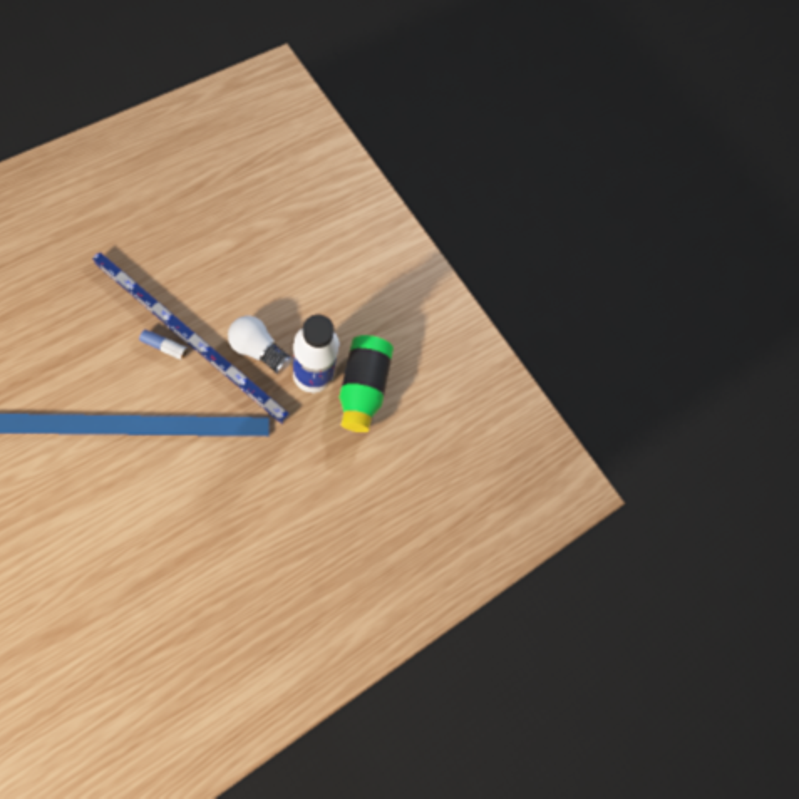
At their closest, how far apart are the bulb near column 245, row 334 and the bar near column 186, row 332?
1.4 centimetres.
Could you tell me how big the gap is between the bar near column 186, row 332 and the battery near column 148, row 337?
0.6 centimetres.
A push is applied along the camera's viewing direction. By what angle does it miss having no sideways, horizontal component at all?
21°.
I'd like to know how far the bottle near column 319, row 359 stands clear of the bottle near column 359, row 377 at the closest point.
1.1 centimetres.
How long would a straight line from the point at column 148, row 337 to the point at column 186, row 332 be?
4.1 centimetres.
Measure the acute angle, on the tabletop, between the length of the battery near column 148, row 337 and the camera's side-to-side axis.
23°.
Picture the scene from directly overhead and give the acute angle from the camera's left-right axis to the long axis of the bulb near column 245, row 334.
38°.
